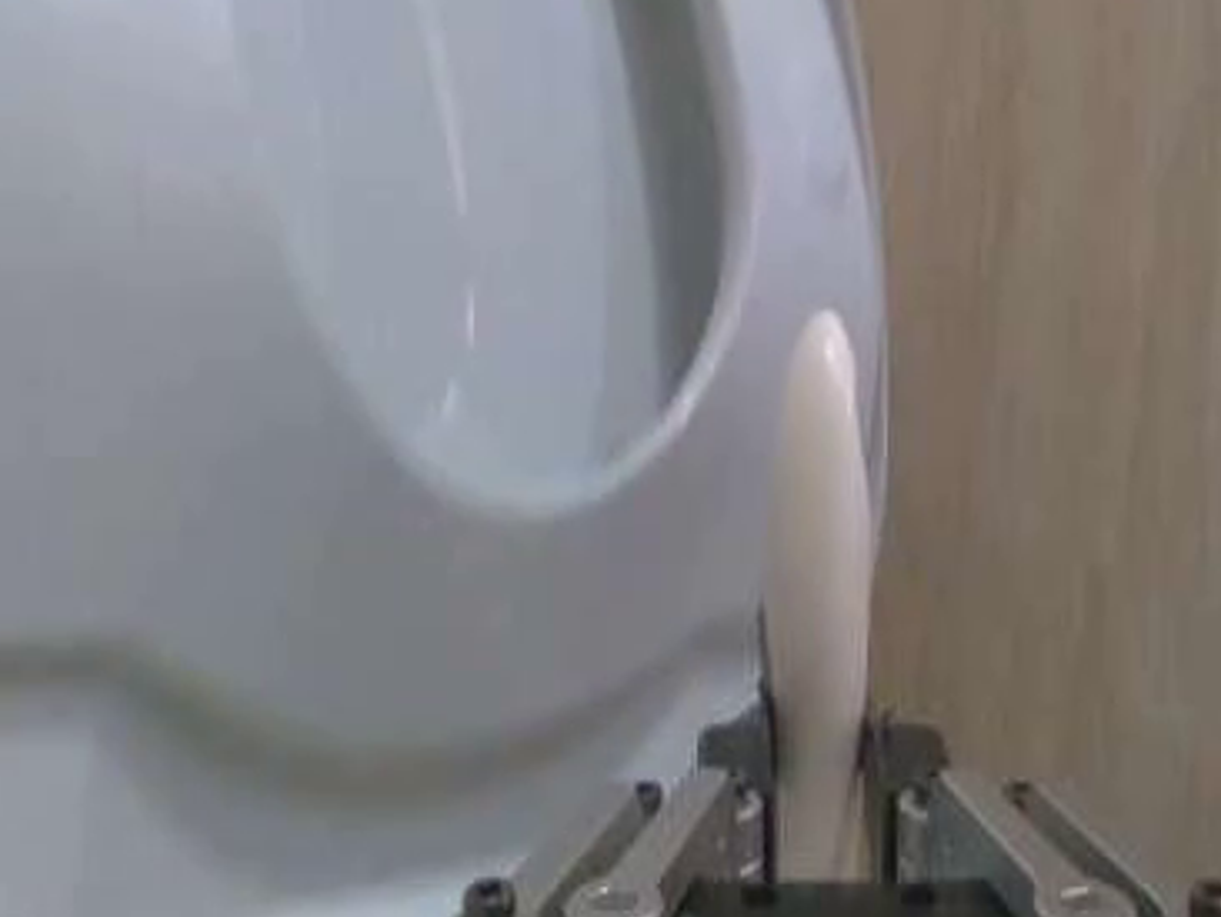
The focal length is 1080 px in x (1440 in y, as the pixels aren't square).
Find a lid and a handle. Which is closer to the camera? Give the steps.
Lid: at (68, 371), depth ~ 24.4 cm
Handle: at (825, 551), depth ~ 20.7 cm
Depths: 20.7 < 24.4
Closer to the camera: handle
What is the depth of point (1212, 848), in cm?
65.1
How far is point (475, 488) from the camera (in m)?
0.33
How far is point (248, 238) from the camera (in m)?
0.28
